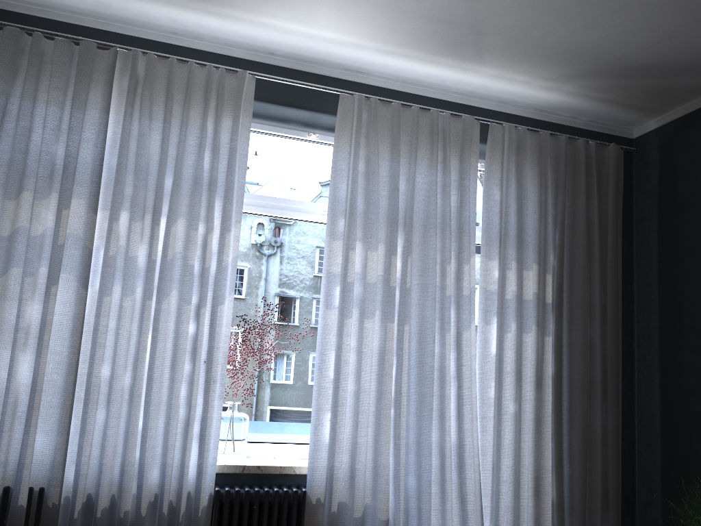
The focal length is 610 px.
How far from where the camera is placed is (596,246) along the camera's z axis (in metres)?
3.53

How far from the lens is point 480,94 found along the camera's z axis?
3.62m

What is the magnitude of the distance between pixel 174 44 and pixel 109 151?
0.74 metres

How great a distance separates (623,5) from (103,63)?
2.42 m

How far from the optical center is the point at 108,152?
2.84m

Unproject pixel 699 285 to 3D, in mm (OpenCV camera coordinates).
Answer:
(1937, 70, 3365)

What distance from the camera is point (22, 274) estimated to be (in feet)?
8.77

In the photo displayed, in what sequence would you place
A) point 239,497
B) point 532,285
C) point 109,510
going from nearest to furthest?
point 109,510 → point 239,497 → point 532,285

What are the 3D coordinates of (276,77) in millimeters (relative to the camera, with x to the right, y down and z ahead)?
(-382, -1005, 3121)

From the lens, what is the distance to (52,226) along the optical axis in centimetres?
277

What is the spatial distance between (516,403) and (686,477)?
1.02m

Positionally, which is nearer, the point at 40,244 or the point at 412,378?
the point at 40,244

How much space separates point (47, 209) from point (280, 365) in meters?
1.39

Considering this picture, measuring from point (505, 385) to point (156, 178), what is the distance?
81.4 inches

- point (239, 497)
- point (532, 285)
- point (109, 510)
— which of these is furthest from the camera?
point (532, 285)

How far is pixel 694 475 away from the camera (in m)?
3.26

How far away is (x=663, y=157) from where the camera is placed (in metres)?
3.72

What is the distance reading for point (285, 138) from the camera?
3.51m

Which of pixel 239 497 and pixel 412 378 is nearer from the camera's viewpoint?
pixel 239 497

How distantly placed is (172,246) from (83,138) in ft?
2.16

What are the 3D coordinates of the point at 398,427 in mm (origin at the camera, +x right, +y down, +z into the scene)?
(237, 772, 3023)

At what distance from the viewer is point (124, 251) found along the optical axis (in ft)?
9.20

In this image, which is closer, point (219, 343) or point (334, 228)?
point (219, 343)
